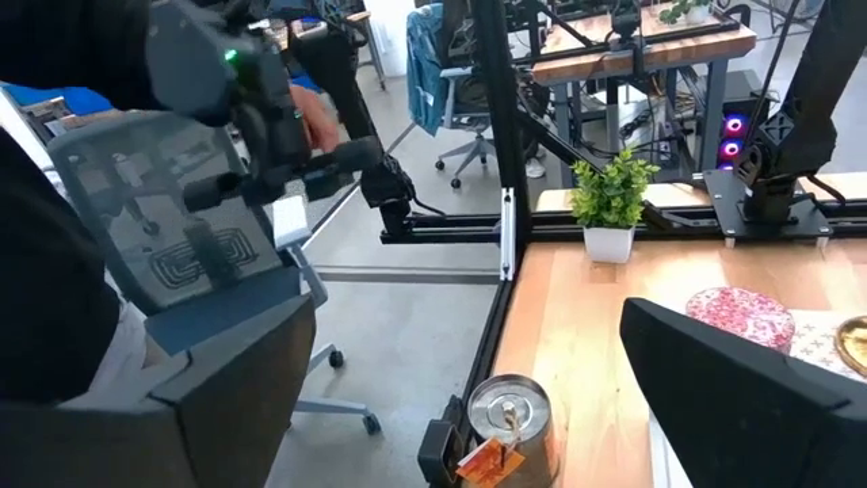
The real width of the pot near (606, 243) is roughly 6.4 cm.
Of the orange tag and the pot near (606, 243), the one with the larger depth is the pot.
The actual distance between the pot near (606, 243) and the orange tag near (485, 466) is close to 39.9 cm.
